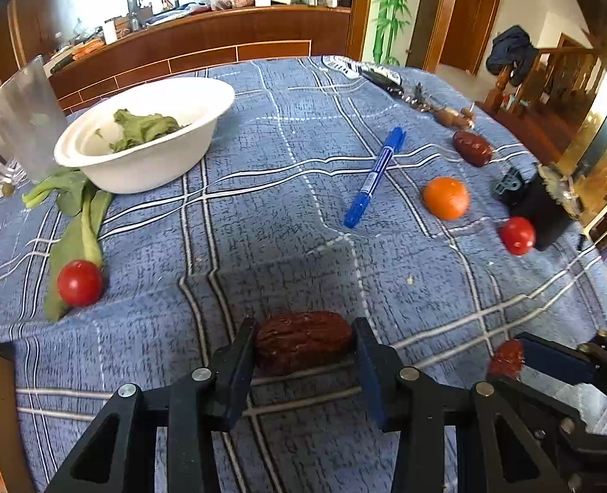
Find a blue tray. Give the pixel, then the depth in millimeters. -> I don't see the blue tray anywhere in the frame.
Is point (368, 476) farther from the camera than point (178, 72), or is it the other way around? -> Point (178, 72)
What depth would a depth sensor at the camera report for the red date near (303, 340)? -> 103 millimeters
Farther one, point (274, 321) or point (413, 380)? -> Point (274, 321)
